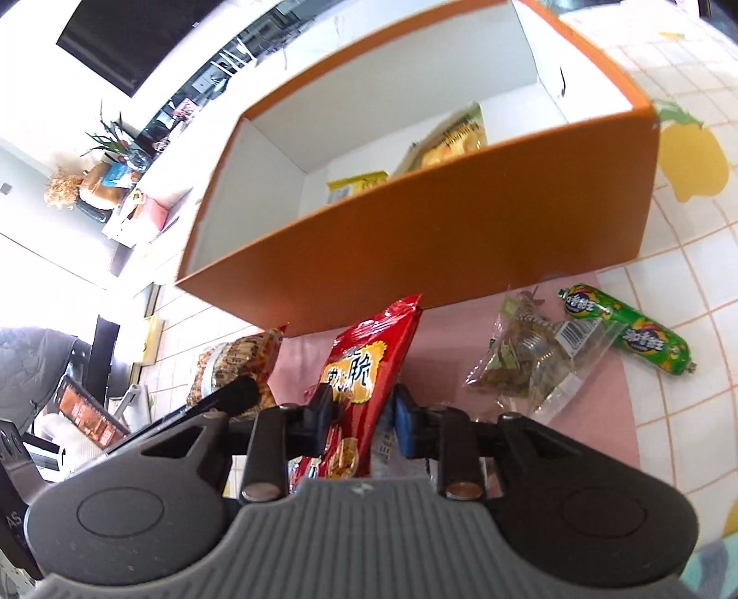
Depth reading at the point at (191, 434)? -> 7.7 centimetres
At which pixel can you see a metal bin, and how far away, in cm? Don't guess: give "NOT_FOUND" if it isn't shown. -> NOT_FOUND
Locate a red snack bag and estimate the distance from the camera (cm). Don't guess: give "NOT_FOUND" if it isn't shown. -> (365, 364), 13.8 centimetres
